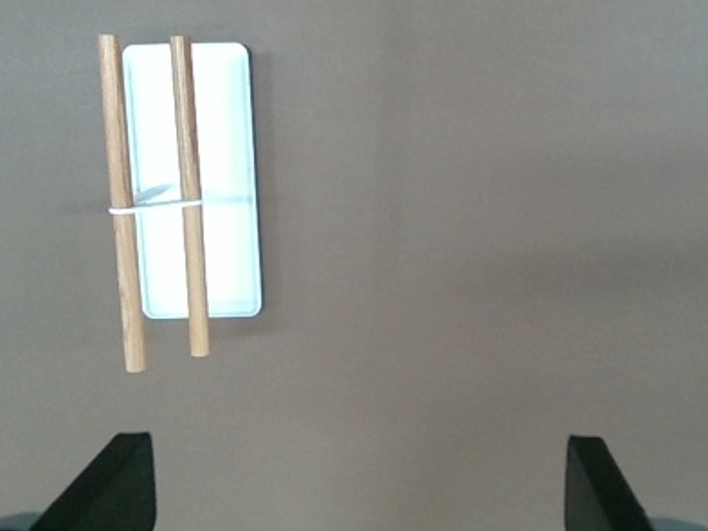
> Order the point at (x=535, y=521) and the point at (x=606, y=69) by distance to the camera: which is closest?
The point at (x=606, y=69)
> Order the point at (x=501, y=319) and the point at (x=200, y=337) by distance to the camera: which is closest?
The point at (x=200, y=337)
> Give me the range from the camera to the point at (x=168, y=256). Use mm.
631 mm
